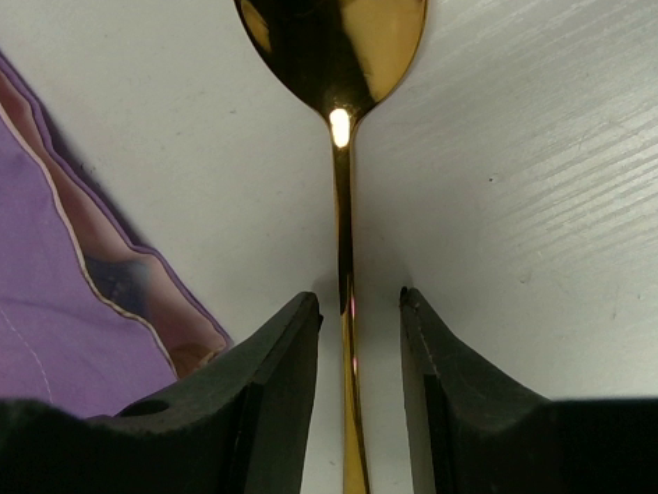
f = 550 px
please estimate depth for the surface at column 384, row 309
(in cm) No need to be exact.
15cm.
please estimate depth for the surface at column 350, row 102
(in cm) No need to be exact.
12cm.
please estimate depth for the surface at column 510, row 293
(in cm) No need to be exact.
15cm.
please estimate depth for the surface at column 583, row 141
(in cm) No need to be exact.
12cm.
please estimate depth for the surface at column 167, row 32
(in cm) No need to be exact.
13cm.
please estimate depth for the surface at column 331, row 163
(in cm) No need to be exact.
14cm.
